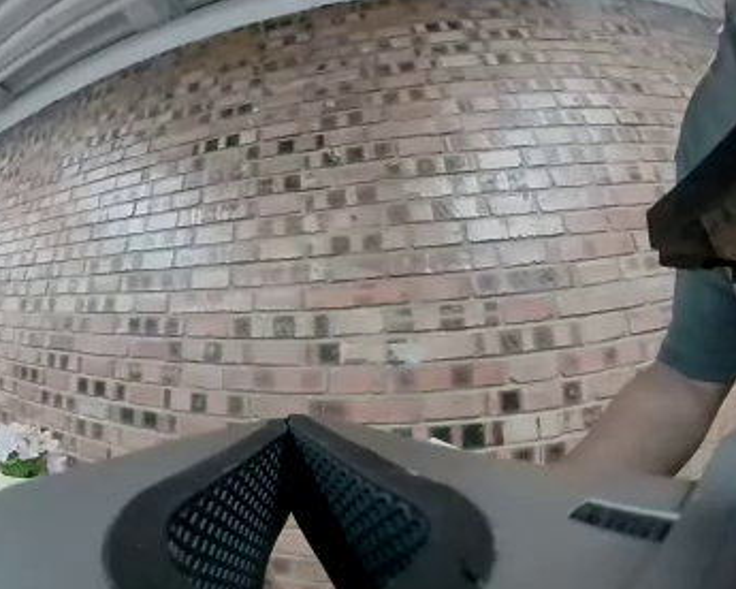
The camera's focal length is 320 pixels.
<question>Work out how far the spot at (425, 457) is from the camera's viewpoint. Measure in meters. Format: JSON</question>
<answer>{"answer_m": 0.08}</answer>
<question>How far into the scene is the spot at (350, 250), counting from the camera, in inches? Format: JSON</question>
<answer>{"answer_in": 29}</answer>
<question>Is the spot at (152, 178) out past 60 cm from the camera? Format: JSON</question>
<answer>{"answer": true}</answer>
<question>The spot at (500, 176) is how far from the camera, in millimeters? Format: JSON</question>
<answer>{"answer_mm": 752}</answer>
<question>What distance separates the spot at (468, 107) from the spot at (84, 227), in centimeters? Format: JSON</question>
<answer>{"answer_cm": 127}</answer>
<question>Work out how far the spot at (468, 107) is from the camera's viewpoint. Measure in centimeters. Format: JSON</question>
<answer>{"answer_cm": 79}</answer>
